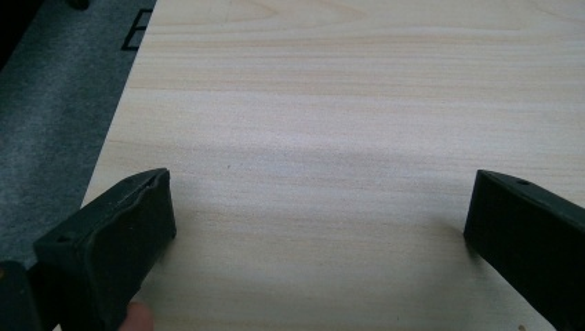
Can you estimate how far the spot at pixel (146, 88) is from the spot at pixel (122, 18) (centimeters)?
About 126.5 cm apart.
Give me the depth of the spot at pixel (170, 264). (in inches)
It's 3.8 in away.
